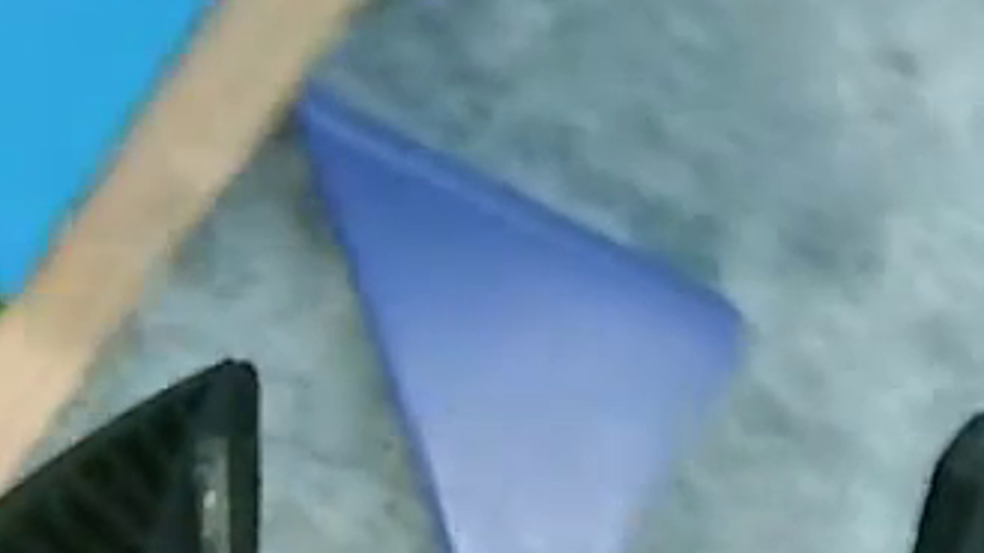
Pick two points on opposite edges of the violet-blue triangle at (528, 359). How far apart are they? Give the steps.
Real size ≈ 3.2 cm
Edge pixels: (399, 404), (715, 295)
Apparent size = √((715 - 399)² + (404 - 295)²) = 334 px
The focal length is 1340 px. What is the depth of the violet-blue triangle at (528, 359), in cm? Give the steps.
Depth = focal length × real size / apparent size = 1340 × 3.2 / 334 = 12.8 cm
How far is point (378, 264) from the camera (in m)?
0.13
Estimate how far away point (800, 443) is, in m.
0.14
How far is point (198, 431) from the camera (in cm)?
11.1
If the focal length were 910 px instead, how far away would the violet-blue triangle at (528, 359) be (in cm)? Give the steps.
Depth = focal length × real size / apparent size = 910 × 3.2 / 334 = 8.7 cm
